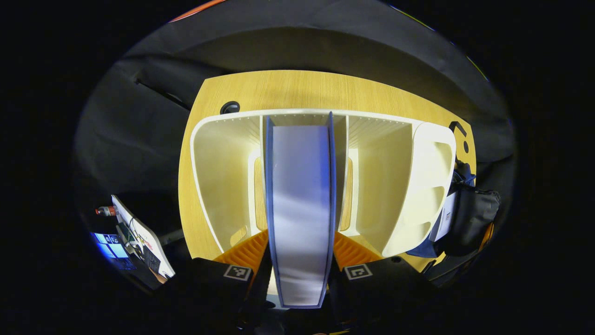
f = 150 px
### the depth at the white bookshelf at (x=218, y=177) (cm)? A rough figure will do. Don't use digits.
eighteen centimetres

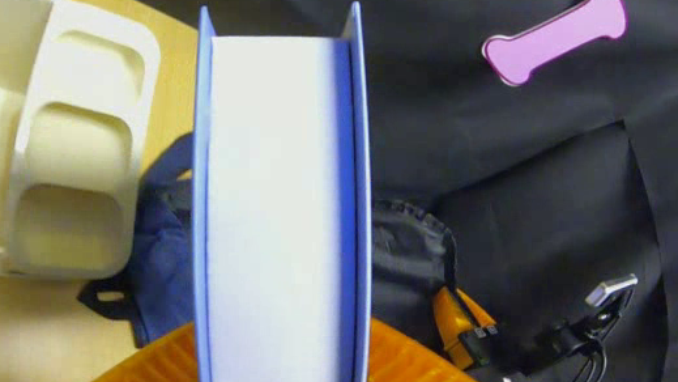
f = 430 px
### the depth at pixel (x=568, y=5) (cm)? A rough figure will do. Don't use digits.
fifty-four centimetres

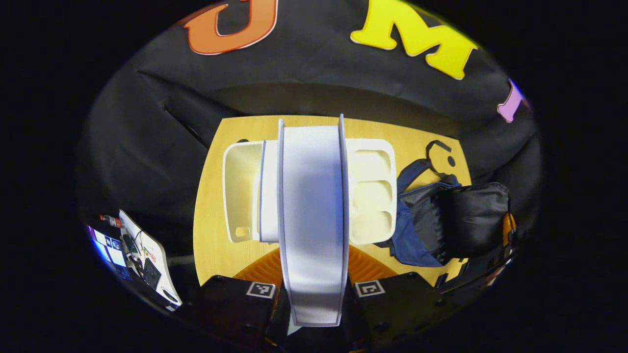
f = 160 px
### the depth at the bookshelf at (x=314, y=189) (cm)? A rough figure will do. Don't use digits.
ten centimetres

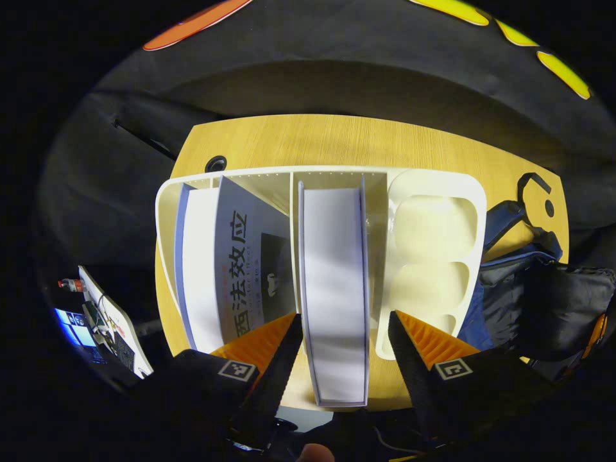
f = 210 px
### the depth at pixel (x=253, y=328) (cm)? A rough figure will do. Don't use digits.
fourteen centimetres

